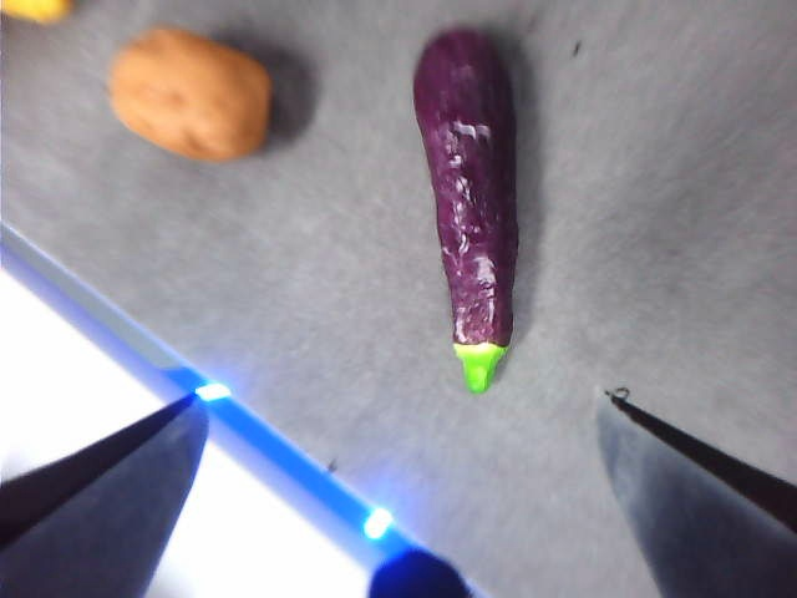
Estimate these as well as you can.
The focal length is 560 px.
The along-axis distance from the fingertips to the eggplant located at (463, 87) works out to 14.6 cm.
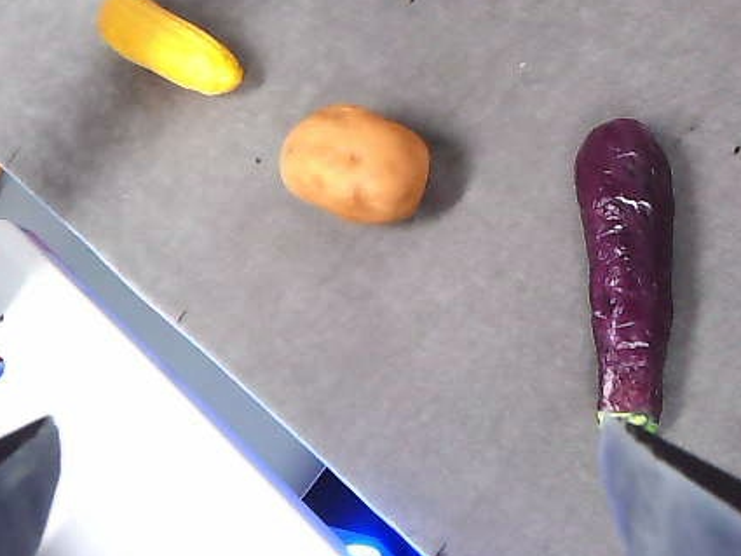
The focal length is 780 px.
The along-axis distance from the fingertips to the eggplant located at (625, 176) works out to 25.0 cm.
